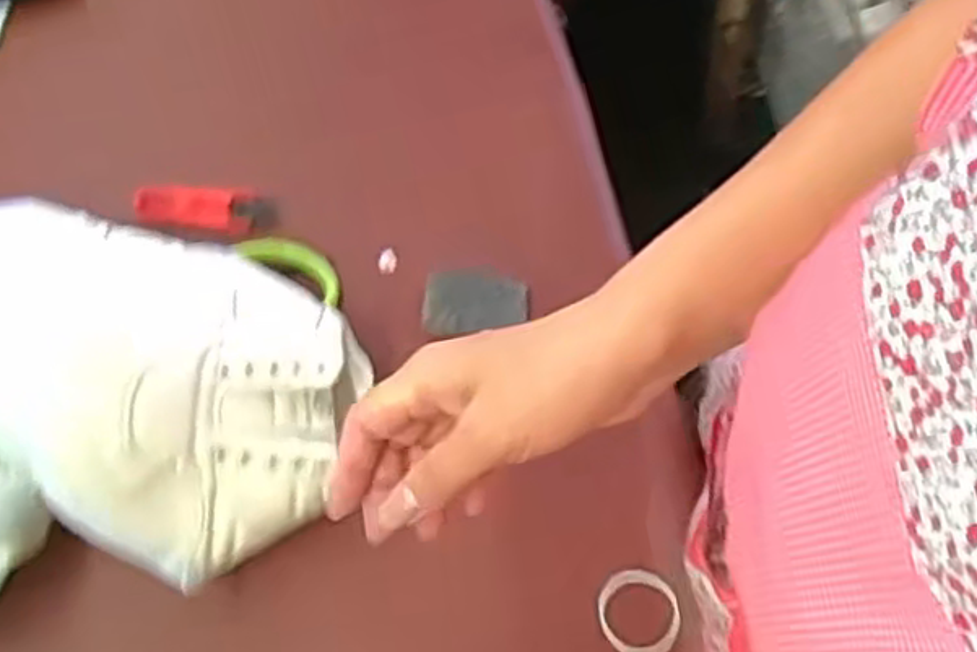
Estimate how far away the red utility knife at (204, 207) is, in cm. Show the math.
Opposite edges: (132, 203), (276, 215)
True size across the line of sight ~ 10.4 cm
Size in pixels = sqrt((276 - 132)**2 + (215 - 203)**2) = 144 px
Focal length ~ 1030 px
Depth = focal length * true size / size in pixels = 1030 * 10.4 / 144 = 74.4 cm
